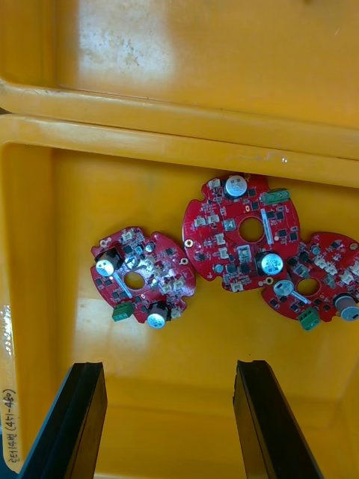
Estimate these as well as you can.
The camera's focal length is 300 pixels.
Operator: Please work out how wide the green connector at [310, 318] is. (in millimetres)
Robot: 18 millimeters.
Operator: Tell me the distance from the viewpoint to the round red circuit board at [334, 263]. (in millimetres)
Robot: 239 millimeters.
Operator: Which is nearer to the camera, would you say: the yellow bin at [173, 400] or the green connector at [310, 318]?
Robot: The green connector.
